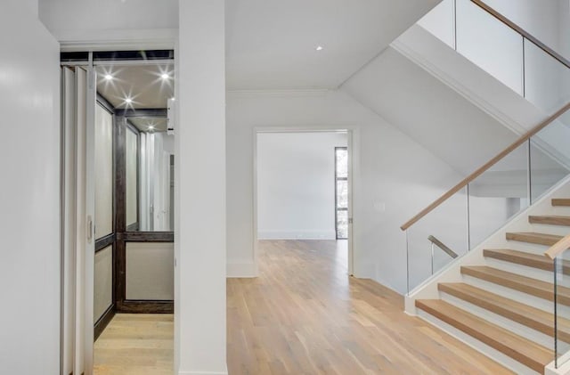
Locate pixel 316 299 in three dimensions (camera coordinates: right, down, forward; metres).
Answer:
(0.38, 1.33, 3.72)

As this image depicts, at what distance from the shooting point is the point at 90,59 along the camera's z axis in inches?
82.0

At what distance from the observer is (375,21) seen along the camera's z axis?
282cm

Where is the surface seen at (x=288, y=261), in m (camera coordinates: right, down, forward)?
(0.06, 1.37, 5.79)

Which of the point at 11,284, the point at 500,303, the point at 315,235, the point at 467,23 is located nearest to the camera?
the point at 11,284

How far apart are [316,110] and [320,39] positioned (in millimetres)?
1631

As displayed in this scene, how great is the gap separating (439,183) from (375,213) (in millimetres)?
1075

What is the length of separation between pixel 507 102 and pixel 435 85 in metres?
0.76

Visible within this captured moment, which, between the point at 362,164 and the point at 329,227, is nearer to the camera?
the point at 362,164

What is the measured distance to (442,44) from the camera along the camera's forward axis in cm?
335

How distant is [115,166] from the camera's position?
10.0 feet

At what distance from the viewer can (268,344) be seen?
2631 mm

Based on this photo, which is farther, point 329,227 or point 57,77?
point 329,227

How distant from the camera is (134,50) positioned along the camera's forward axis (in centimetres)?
210

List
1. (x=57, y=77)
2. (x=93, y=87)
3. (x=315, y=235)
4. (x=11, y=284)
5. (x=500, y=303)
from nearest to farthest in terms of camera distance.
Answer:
(x=11, y=284) → (x=57, y=77) → (x=93, y=87) → (x=500, y=303) → (x=315, y=235)

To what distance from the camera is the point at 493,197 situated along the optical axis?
11.6 feet

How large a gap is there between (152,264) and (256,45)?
2.51 metres

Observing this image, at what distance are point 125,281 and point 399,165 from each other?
3.94m

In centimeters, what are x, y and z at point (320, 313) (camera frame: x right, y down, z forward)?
(37, 133, 329)

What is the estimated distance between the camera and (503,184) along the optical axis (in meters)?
3.63

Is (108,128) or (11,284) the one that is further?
(108,128)

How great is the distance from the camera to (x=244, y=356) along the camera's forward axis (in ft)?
7.95

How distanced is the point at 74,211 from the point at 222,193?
1040mm
